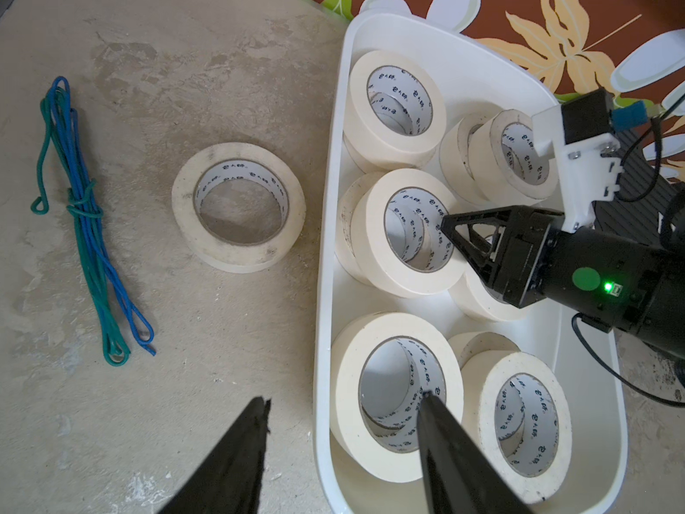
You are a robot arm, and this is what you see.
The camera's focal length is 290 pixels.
Query: Which side of the fingers is the top roll @ (397, 118) on, and how far over?
(a) 62mm right
(b) 62mm left
Result: (a) 62mm right
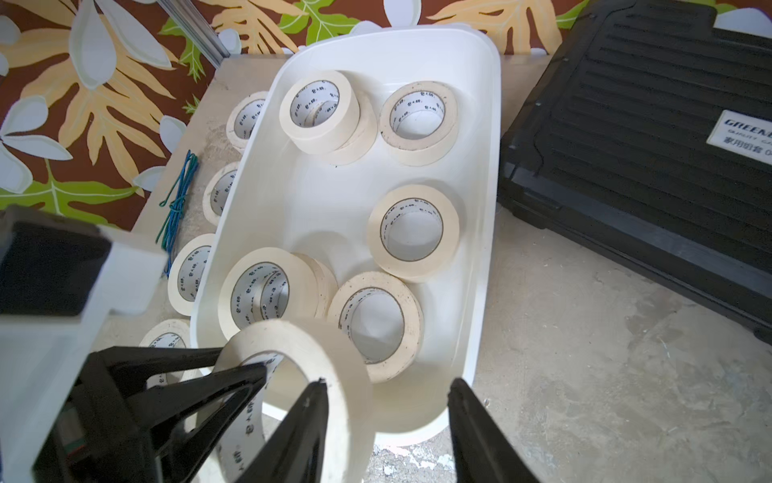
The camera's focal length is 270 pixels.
Query: Which side of the fingers is the art tape roll @ (419, 113) on, and how far over?
(a) 53mm right
(b) 53mm left
Result: (a) 53mm right
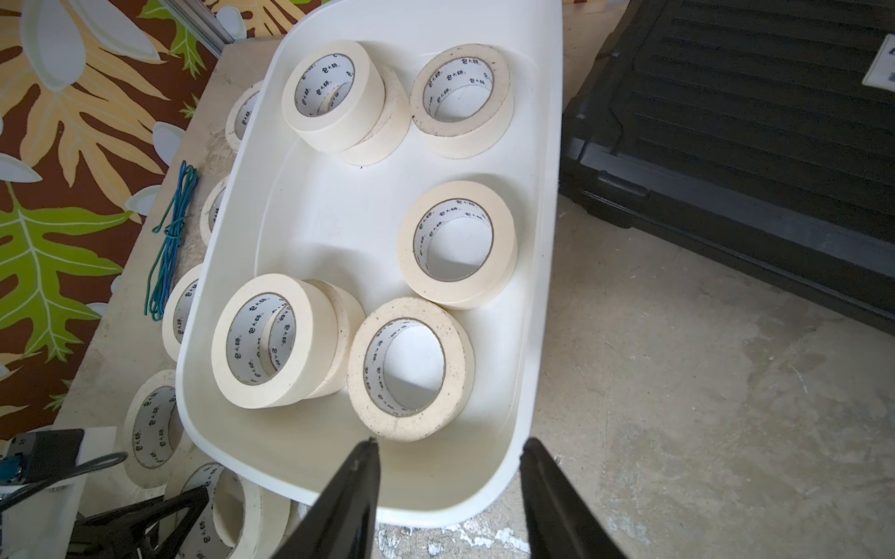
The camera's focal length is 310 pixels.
Query: Which side of the fingers is the art tape roll @ (461, 94) on, and how far over?
Result: 16mm right
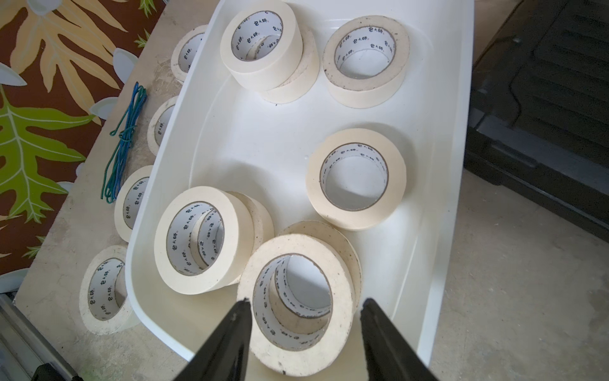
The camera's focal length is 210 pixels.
Query: Which side of the fingers is the art tape roll @ (360, 90) on, and how far over?
(a) 72mm left
(b) 72mm right
Result: (b) 72mm right
